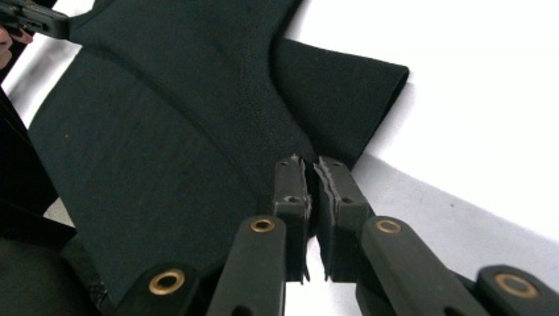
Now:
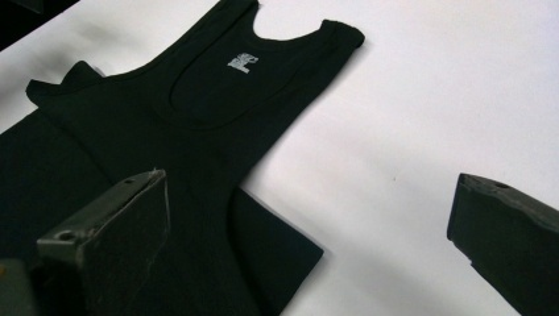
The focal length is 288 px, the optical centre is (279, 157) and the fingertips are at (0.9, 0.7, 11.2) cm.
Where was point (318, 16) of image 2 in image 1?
out of view
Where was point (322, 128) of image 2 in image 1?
out of view
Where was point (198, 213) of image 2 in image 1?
[235, 73]
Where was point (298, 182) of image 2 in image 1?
[343, 10]
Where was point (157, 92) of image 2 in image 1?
out of view
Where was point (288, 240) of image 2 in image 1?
[351, 69]
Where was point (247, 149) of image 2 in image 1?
out of view
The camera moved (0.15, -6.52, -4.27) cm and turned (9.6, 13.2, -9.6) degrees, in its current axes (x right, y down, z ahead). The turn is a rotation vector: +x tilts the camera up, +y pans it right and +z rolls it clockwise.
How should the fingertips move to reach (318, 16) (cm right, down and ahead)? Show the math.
Match in image 1: out of view, so can't triangulate
Estimated depth ≈ 31.6 cm
Right of the camera ≈ 4.3 cm
Down from the camera ≈ -15.7 cm
From the fingertips = (right, down, depth) − fingertips = (4.3, -15.7, 31.6) − (0.9, 0.7, 11.2) = (3.4, -16.4, 20.4) cm
Between the fingers? no
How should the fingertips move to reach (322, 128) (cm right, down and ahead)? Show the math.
Match in image 1: out of view, so can't triangulate
Estimated depth ≈ 23.6 cm
Right of the camera = (x − centre x) × depth / focal length = (322 − 279) × 23.6 / 288 = 3.5 cm
Down from the camera = (y − centre y) × depth / focal length = (128 − 157) × 23.6 / 288 = -2.4 cm
From the fingertips = (right, down, depth) − fingertips = (3.5, -2.4, 23.6) − (0.9, 0.7, 11.2) = (2.6, -3.1, 12.4) cm
Between the fingers? no
